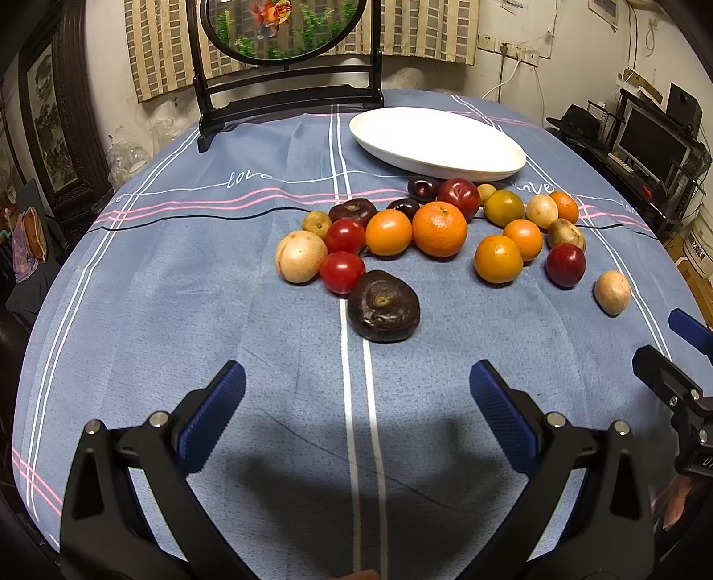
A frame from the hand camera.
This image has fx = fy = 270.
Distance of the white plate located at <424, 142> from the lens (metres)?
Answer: Roughly 0.366 m.
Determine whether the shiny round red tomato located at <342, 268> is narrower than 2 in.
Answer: Yes
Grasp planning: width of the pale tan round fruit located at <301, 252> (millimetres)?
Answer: 34 mm or so.
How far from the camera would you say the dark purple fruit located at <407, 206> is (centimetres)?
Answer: The camera is 22.7 cm from the dark purple fruit located at <407, 206>.
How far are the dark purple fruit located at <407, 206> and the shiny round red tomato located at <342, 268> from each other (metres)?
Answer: Somewhere around 0.090 m.
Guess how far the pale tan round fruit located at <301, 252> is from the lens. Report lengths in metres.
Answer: Around 0.189 m.
